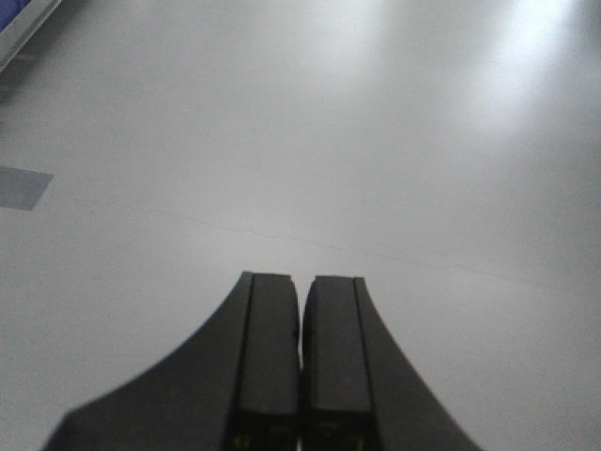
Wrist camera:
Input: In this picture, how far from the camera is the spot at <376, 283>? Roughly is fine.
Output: roughly 1.2 m
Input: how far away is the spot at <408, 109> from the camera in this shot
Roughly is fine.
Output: roughly 1.8 m
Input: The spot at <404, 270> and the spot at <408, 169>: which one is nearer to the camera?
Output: the spot at <404, 270>
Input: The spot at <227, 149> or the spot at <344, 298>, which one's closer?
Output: the spot at <344, 298>
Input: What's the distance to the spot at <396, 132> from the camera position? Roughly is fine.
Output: roughly 1.7 m
